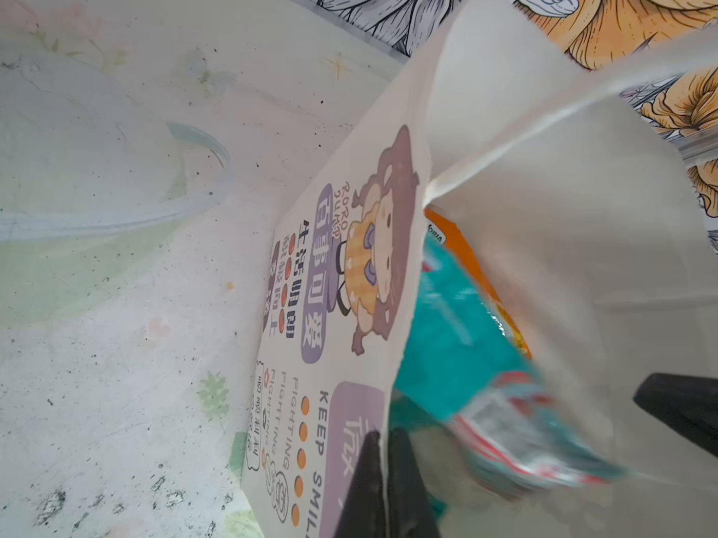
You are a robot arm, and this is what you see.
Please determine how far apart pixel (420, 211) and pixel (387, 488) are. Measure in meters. 0.059
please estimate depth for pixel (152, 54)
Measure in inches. 12.3
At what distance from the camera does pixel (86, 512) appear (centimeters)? 25.3
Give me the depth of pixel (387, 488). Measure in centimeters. 7.7
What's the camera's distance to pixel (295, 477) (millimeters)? 153
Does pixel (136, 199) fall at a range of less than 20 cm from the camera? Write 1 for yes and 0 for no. 0
